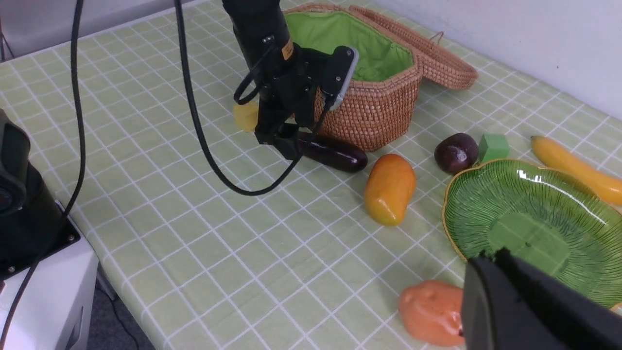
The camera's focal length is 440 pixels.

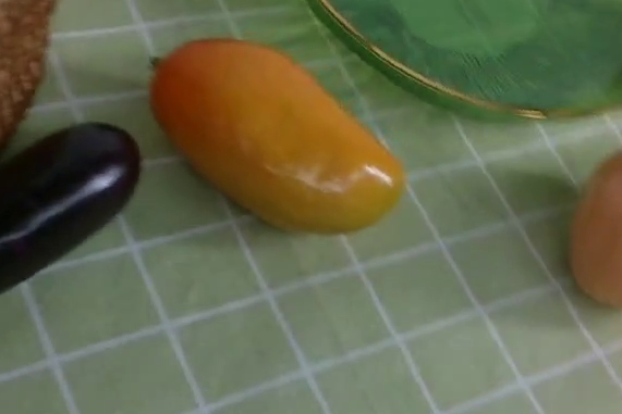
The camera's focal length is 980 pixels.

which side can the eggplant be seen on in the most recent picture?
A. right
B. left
B
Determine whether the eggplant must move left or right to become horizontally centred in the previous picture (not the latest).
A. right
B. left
B
